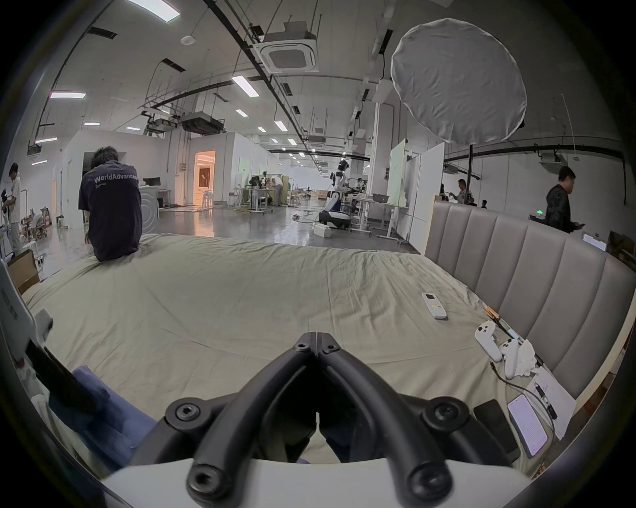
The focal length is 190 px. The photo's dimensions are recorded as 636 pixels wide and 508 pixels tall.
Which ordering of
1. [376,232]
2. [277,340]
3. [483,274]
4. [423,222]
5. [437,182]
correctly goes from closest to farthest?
1. [277,340]
2. [483,274]
3. [437,182]
4. [423,222]
5. [376,232]

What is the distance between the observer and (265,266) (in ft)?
2.367

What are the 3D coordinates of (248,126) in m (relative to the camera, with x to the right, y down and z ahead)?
(-2.819, -5.196, 6.133)

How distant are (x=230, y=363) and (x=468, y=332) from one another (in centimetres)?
59.8

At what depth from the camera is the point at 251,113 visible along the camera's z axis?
5.785 meters

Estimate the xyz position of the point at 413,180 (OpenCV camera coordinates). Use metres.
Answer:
(1.915, -1.491, 3.296)

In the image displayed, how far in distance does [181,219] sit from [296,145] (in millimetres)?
5092

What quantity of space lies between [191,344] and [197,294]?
20.8 cm

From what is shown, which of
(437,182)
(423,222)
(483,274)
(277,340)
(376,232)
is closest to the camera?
(277,340)

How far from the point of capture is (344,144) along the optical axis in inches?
258.36

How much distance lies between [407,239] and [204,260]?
3612mm

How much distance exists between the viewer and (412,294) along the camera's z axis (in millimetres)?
595

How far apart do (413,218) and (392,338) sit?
3407mm

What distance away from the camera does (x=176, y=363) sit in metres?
0.243

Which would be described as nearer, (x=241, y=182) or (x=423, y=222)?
(x=423, y=222)

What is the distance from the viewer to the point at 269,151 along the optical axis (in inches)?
258.42

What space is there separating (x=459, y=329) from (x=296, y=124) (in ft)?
26.734

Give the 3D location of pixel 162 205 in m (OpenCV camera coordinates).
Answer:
(-5.831, -1.837, 5.283)

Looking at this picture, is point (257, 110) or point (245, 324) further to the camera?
point (257, 110)

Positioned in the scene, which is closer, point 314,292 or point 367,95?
point 314,292

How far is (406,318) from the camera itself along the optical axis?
1.526ft

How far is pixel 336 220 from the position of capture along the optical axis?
398.5cm

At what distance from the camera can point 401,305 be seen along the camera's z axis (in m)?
0.531
